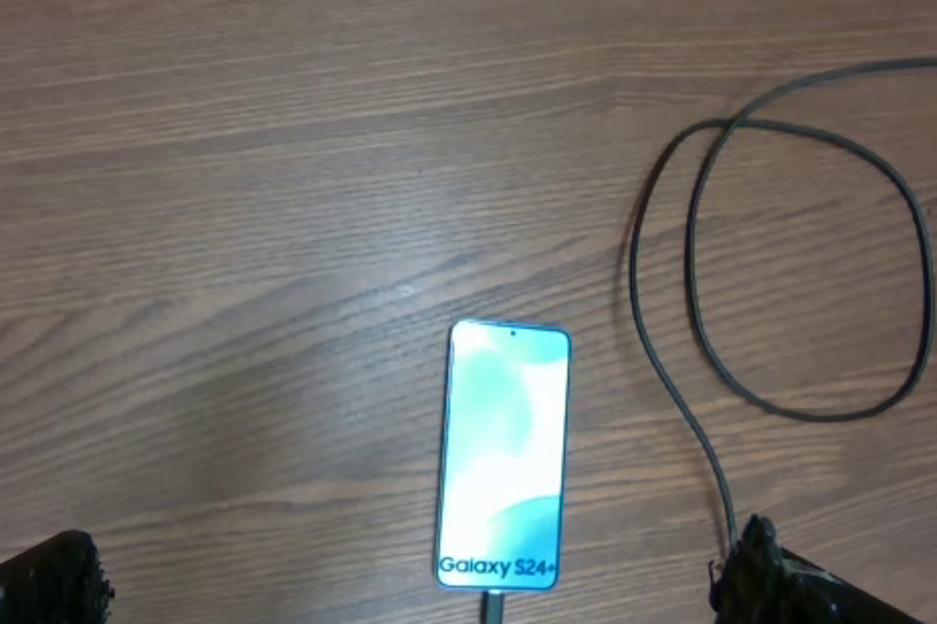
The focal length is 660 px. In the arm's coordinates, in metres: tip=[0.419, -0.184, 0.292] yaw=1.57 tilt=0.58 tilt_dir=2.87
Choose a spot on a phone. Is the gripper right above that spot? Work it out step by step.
Phone: pixel (499, 509)
Going straight down, the gripper lands at: (332, 444)
Offset right in the picture ≈ 0.100 m
Offset up in the picture ≈ -0.038 m
Picture right, in the arm's axes = (cos(yaw), sin(yaw)) = (cos(1.57), sin(1.57)) = (0.001, 1.000)
Picture up, in the arm's axes = (-sin(yaw), cos(yaw)) = (-1.000, 0.001)
Move = offset right × picture right + offset up × picture up = 0.100 × (0.001, 1.000) + (-0.038) × (-1.000, 0.001) = (0.038, 0.100) m
New position = tip + move = (0.419, -0.184) + (0.038, 0.100) = (0.457, -0.084) m
Distance to move = √(0.038² + 0.100²) = 0.107 m
Lined up (within 0.02 m)? 0.107 ≥ 0.02, so no
